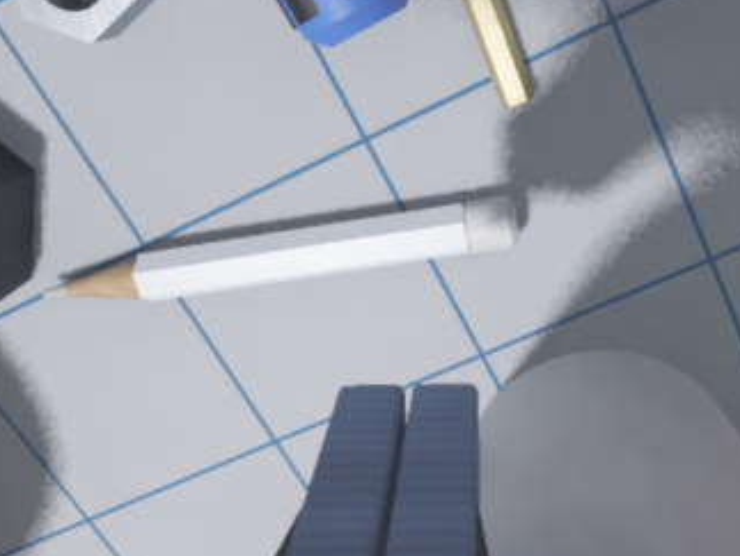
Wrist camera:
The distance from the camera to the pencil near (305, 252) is 6.0 inches.
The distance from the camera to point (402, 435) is 3.8 inches.
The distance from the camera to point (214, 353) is 6.9 inches.
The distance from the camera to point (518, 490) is 4.7 inches.
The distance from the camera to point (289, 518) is 7.4 inches.
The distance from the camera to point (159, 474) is 7.4 inches.
